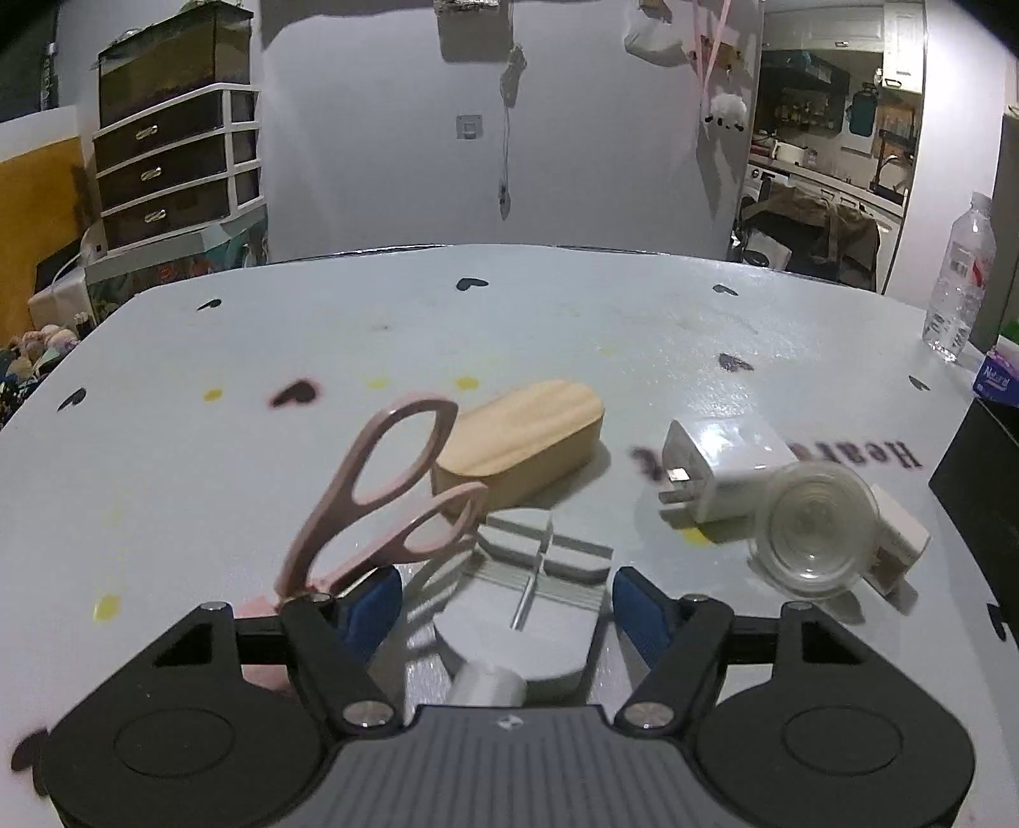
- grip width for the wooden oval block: 4.5 centimetres
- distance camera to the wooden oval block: 19.7 centimetres
